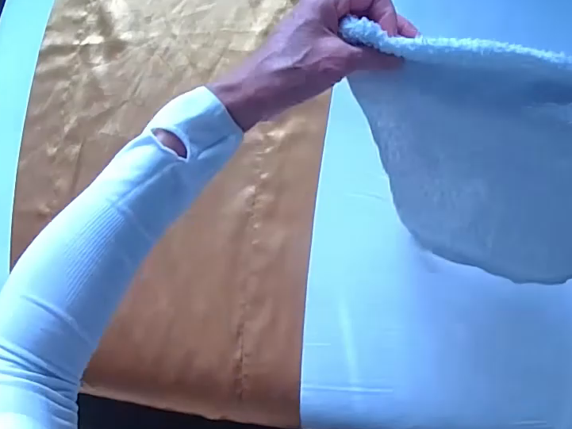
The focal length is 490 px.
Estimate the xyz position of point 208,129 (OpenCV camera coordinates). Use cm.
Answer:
(-4.7, -5.0, 28.5)

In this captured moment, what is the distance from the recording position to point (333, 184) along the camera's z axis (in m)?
0.640

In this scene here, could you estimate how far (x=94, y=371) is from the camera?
70.7 cm

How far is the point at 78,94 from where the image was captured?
687 mm

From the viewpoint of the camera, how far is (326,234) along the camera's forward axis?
2.089 ft

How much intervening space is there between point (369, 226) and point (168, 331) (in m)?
0.315

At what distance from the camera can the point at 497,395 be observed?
0.617 metres

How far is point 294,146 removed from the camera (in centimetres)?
65.0

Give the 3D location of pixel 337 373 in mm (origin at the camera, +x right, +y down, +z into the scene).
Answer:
(66, 213, 632)

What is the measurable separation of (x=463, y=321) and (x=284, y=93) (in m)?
0.449

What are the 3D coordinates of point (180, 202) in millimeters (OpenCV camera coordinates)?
(-65, -9, 296)

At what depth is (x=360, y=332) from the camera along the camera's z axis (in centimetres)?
62.7

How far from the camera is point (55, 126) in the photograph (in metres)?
0.692

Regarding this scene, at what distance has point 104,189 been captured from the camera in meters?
0.274
